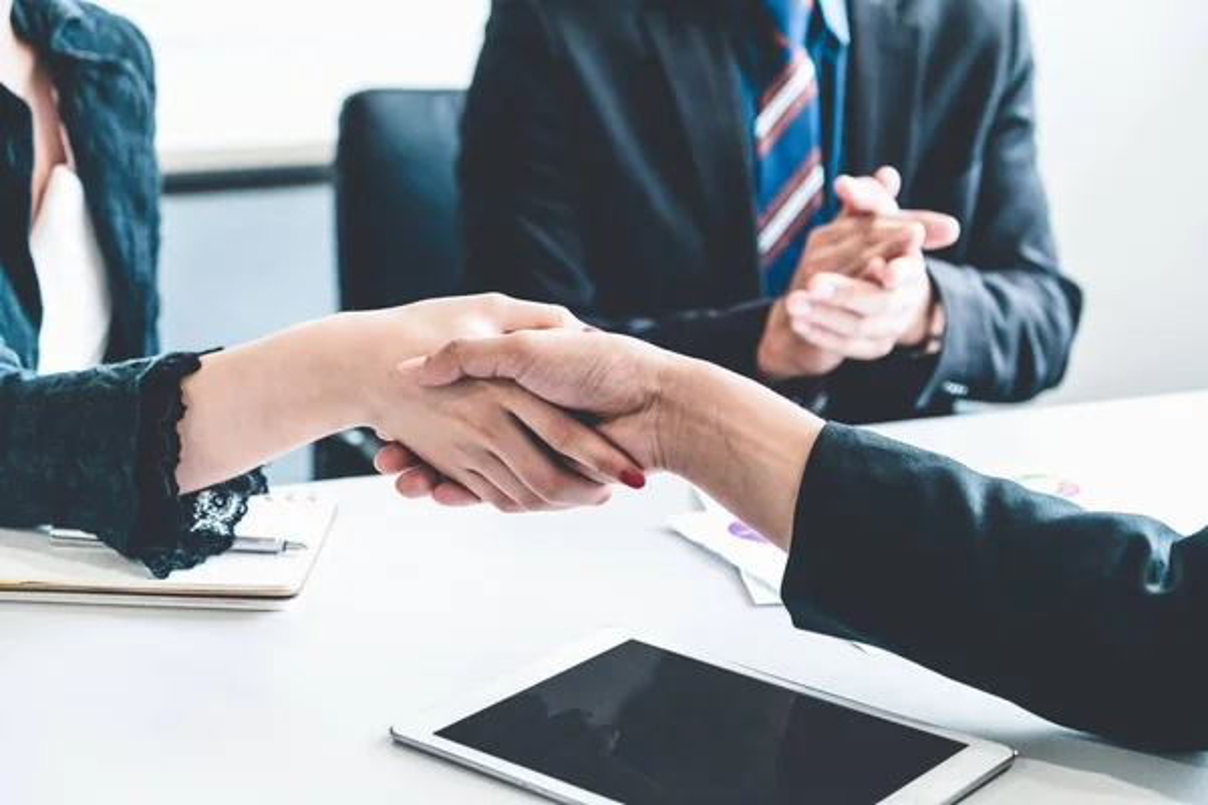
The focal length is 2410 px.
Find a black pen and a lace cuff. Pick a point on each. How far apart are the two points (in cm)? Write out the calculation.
Black pen: pixel (236, 546), depth ≈ 134.0 cm
Lace cuff: pixel (160, 490), depth ≈ 131.3 cm
Difference across the image ≈ 5.0 cm
Depth difference = 134.0 - 131.3 = 2.7 cm
Total distance = √(difference across the image² + depth difference²) = √(5.0² + 2.7²) = 5.7 cm
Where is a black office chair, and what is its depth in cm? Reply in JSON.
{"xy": [391, 222], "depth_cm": 187.7}
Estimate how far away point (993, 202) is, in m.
1.88
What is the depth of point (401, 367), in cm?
134.0
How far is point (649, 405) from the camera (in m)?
1.29
